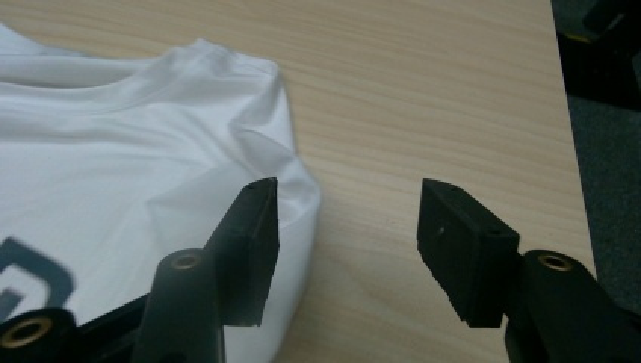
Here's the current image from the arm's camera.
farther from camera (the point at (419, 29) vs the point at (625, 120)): the point at (625, 120)
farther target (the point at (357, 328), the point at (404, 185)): the point at (404, 185)
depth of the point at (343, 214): 17.6 centimeters
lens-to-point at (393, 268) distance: 16.4 centimeters
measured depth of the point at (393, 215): 17.8 centimeters
